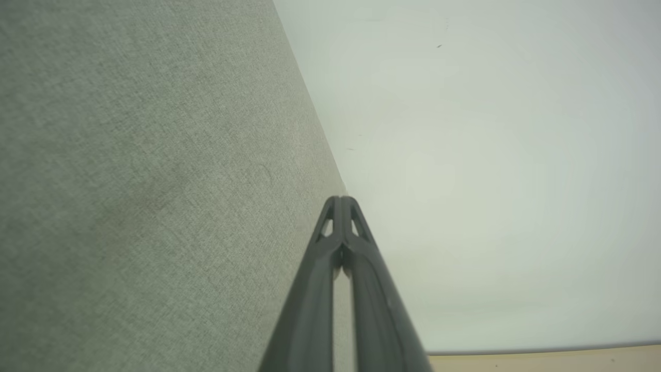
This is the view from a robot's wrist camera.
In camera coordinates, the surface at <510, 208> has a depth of 71 centimetres.
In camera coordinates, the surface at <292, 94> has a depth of 33 centimetres.
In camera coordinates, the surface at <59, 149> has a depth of 10 centimetres.
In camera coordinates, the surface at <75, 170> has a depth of 10 centimetres.
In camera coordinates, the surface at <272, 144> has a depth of 25 centimetres.
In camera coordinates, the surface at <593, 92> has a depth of 47 centimetres.
